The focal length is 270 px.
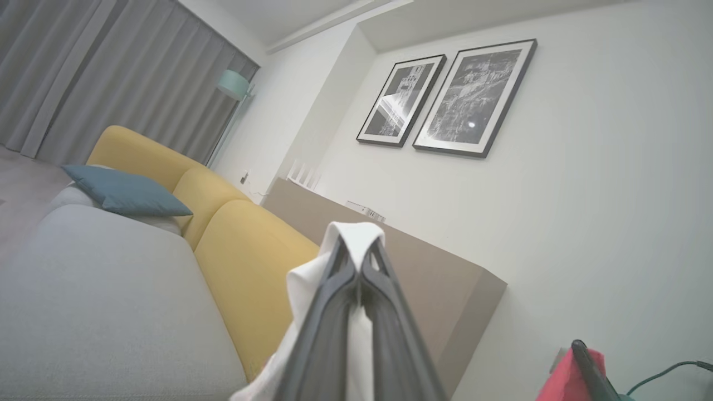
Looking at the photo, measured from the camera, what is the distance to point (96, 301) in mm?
634

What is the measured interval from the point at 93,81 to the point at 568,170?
391.9 centimetres

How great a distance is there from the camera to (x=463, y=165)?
1.258 m

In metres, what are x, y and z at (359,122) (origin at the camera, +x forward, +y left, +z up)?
(1.963, -0.022, 0.650)

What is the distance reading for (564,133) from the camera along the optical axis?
1014mm

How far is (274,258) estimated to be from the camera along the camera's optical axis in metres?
0.949

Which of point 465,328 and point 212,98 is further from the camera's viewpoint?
point 212,98

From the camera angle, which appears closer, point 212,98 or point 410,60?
point 410,60

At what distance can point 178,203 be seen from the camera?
160.6cm

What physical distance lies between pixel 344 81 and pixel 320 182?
0.799 meters

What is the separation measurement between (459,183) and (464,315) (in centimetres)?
64.6

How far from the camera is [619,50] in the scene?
0.987m

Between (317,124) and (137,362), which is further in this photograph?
(317,124)

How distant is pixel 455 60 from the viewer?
1.511m

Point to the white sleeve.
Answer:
(304, 289)

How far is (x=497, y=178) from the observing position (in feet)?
3.696

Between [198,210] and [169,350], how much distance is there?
122.3cm

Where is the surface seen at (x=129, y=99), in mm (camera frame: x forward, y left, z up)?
(2776, 2402, 1194)
